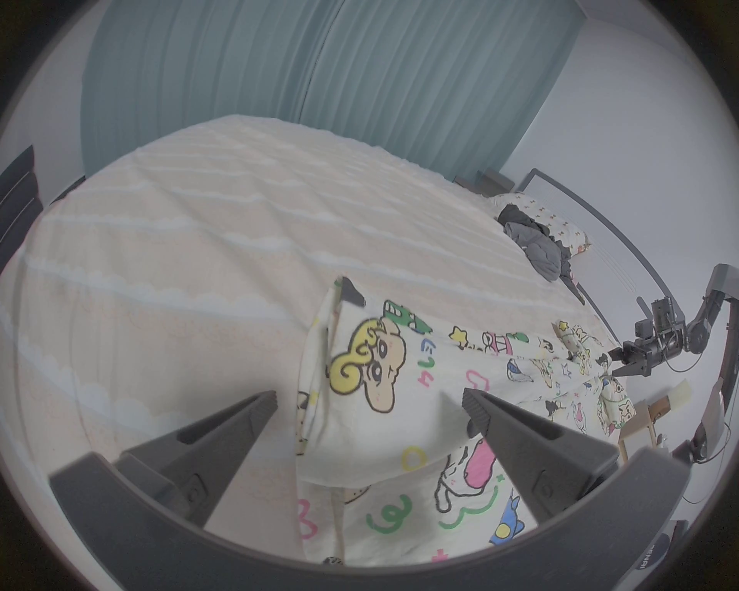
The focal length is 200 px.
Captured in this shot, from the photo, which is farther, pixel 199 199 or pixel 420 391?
pixel 199 199

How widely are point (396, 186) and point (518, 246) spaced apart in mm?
491

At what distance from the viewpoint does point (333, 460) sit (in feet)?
0.248

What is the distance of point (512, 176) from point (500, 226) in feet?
4.190

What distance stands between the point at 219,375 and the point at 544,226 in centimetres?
108.8

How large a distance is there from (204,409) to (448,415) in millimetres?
129

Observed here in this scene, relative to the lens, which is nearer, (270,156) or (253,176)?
(253,176)

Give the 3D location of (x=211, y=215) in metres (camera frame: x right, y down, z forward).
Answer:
(-0.157, -0.080, 0.161)

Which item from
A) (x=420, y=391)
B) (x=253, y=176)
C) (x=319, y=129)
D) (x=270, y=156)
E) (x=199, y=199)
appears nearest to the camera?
(x=420, y=391)

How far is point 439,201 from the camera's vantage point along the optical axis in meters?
0.540

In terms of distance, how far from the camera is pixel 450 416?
0.097m

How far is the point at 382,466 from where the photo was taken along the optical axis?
0.076m

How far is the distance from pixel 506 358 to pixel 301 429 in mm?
176

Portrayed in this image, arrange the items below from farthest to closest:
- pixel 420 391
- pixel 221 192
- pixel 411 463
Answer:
pixel 221 192
pixel 420 391
pixel 411 463

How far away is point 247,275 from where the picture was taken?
0.131 meters

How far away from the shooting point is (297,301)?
0.444ft

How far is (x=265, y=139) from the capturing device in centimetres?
39.4

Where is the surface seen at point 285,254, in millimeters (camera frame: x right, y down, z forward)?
(-71, -35, 162)

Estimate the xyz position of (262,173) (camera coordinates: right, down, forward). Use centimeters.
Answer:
(-16.2, -18.8, 25.4)

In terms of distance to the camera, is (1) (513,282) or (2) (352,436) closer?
(2) (352,436)

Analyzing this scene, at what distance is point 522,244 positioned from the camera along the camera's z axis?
61.6 centimetres

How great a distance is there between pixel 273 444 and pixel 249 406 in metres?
0.026

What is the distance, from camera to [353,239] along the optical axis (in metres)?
0.211
